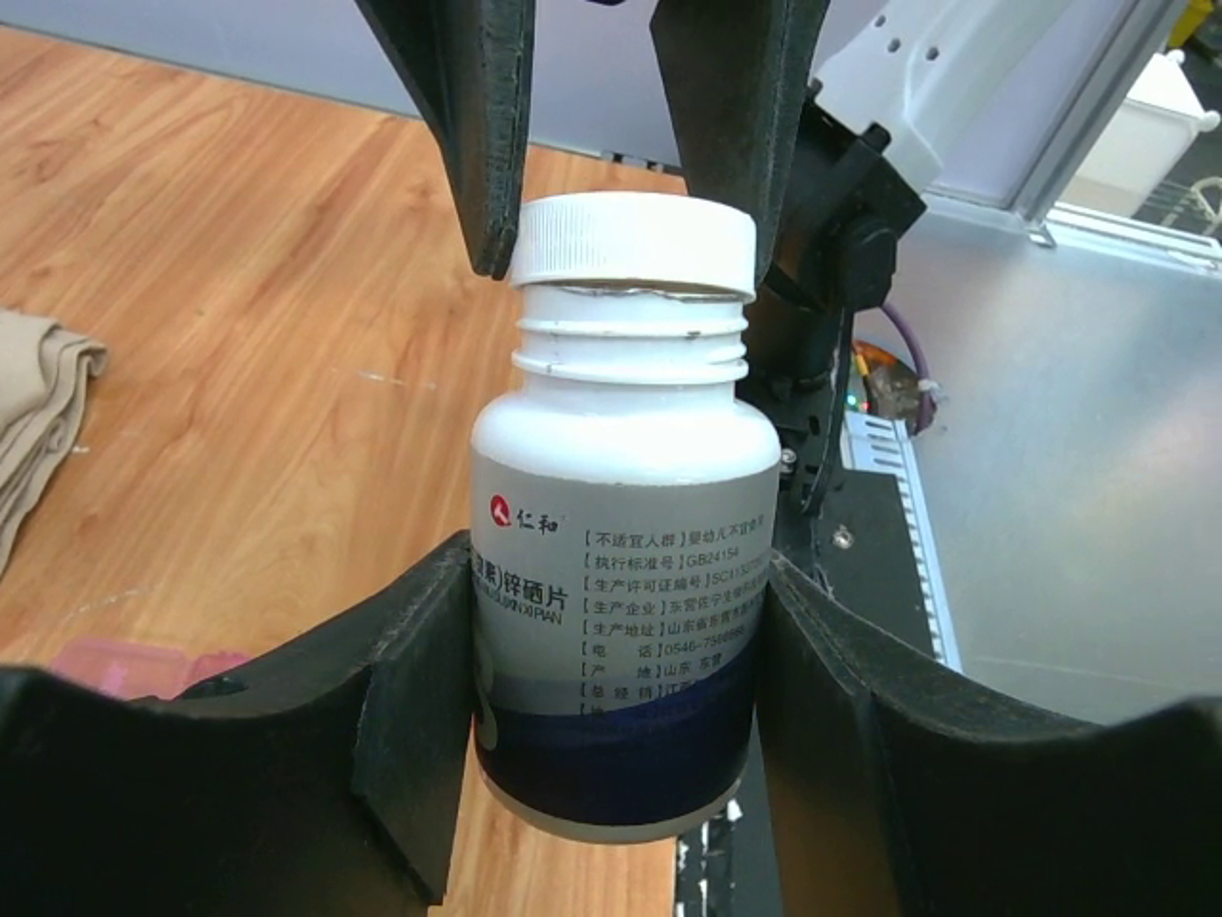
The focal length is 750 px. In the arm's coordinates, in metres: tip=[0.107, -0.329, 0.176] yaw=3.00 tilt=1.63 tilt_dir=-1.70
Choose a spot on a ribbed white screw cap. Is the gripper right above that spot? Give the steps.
Ribbed white screw cap: pixel (634, 239)
Where the gripper would land: (619, 558)
Gap right in the picture ≈ -0.008 m, after correcting for the viewing angle (in raw pixels, the point is right of the landing spot)
Gap up in the picture ≈ 0.001 m
Picture right, in the arm's axes = (cos(yaw), sin(yaw)) = (cos(3.00), sin(3.00)) = (-0.990, 0.141)
Picture up, in the arm's axes = (-sin(yaw), cos(yaw)) = (-0.141, -0.990)
Move = gap right * picture right + gap up * picture up = -0.008 * (-0.990, 0.141) + 0.001 * (-0.141, -0.990) = (0.008, -0.002) m
Target = tip + move = (0.107, -0.329) + (0.008, -0.002) = (0.115, -0.331) m
Distance to move = sqrt(0.008^2 + (-0.002)^2) = 0.008 m
Lined up (within 0.02 m)? 0.008 < 0.02, so yes
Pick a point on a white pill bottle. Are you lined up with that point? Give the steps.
White pill bottle: pixel (621, 574)
Where the gripper would land: (619, 558)
Gap right in the picture ≈ -0.004 m
Gap up in the picture ≈ -0.029 m
Picture right, in the arm's axes = (cos(yaw), sin(yaw)) = (cos(3.00), sin(3.00)) = (-0.990, 0.141)
Picture up, in the arm's axes = (-sin(yaw), cos(yaw)) = (-0.141, -0.990)
Move = gap right * picture right + gap up * picture up = -0.004 * (-0.990, 0.141) + (-0.029) * (-0.141, -0.990) = (0.008, 0.028) m
Target = tip + move = (0.107, -0.329) + (0.008, 0.028) = (0.115, -0.301) m
Distance to move = sqrt(0.008^2 + 0.028^2) = 0.029 m
Lined up (within 0.02 m)? 0.029 >= 0.02, so no
